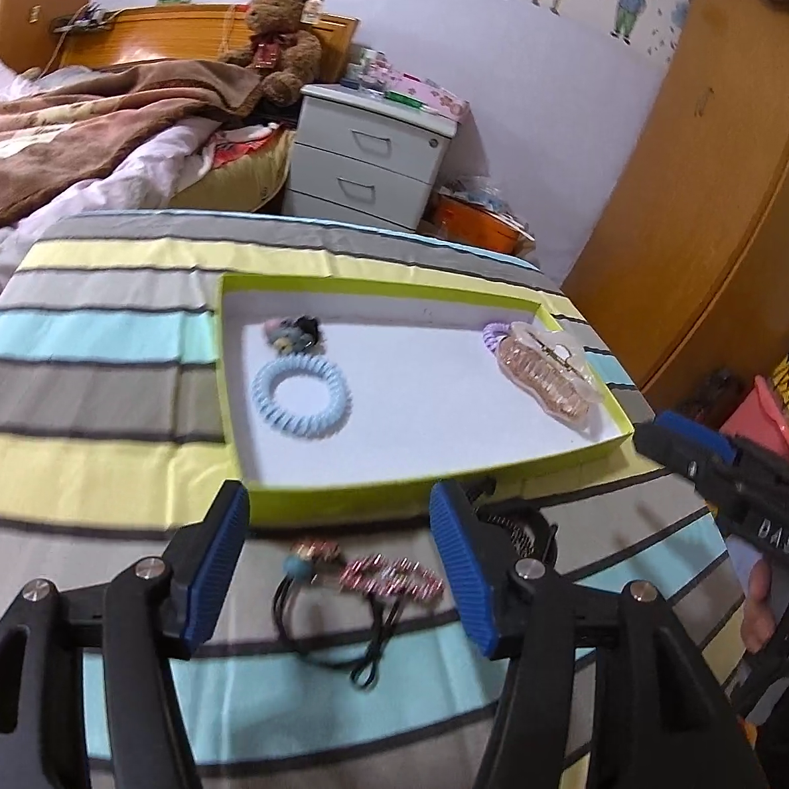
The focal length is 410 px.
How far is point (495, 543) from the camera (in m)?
0.09
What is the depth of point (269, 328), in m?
0.24
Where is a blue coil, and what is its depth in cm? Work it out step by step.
Pixel: (319, 425)
Edge pixels: (252, 385), (347, 404)
Size in pixels = √((347 - 252)² + (404 - 385)²) = 97 px
Actual size ≈ 5.3 cm
Distance from the camera = focal length × actual size / size in pixels = 410 × 5.3 / 97 = 22.4 cm
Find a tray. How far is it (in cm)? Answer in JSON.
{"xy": [434, 407], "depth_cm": 24.9}
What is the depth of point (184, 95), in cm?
74.7
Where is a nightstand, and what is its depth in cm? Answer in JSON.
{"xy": [367, 158], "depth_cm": 92.4}
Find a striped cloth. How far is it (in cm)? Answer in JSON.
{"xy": [76, 442], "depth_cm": 17.2}
